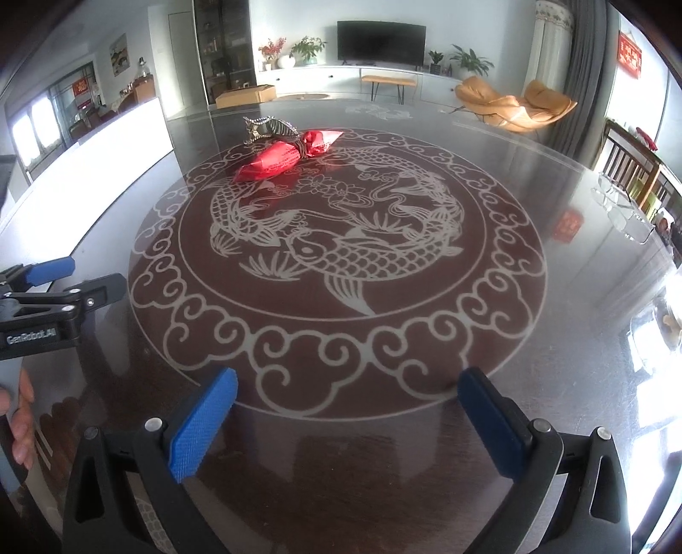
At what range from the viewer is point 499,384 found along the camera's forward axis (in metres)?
0.113

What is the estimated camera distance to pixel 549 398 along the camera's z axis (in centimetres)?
10.5

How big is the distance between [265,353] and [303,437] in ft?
0.150

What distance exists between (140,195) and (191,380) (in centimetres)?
26.6

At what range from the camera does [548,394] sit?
106 mm

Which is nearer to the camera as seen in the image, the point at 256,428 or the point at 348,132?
the point at 256,428

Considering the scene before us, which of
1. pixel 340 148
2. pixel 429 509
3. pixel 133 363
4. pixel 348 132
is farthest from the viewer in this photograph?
pixel 348 132

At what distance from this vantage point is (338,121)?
13.13 inches

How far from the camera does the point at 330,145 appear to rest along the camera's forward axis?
0.269 metres

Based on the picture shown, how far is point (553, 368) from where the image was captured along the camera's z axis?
11.5 centimetres

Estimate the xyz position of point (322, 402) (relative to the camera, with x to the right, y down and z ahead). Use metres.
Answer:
(-0.010, 0.050, 0.111)

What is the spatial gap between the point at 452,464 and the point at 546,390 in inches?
2.75

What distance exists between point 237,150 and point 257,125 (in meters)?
0.041

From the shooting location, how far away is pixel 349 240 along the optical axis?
0.561ft

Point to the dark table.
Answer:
(576,298)

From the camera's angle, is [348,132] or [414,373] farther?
[348,132]

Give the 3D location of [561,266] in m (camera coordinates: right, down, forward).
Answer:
(0.179, -0.022, 0.163)

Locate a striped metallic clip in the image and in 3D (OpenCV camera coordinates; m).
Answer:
(267, 128), at (-0.100, -0.209, 0.278)

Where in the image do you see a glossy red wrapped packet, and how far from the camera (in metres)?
(279, 160), 0.215 metres

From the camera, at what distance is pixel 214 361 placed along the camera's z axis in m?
0.121
